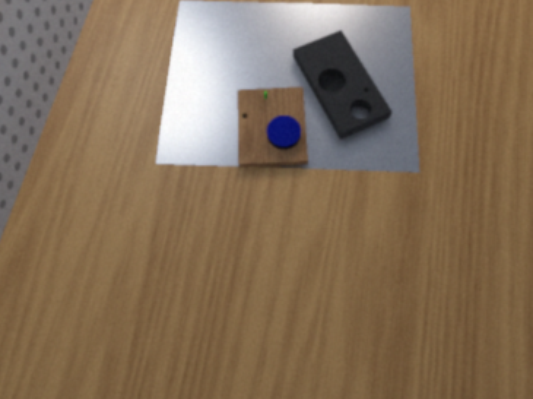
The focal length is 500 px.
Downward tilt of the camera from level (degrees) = 70
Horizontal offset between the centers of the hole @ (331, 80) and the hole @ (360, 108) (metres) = 0.060
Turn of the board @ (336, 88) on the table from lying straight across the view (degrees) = 66
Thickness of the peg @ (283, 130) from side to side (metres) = 0.047
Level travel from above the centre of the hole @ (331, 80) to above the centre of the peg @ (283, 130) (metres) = 0.104
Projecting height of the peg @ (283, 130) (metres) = 0.011
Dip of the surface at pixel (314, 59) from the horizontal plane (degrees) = 0
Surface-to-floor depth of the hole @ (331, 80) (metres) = 0.016
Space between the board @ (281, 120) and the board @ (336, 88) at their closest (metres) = 0.012
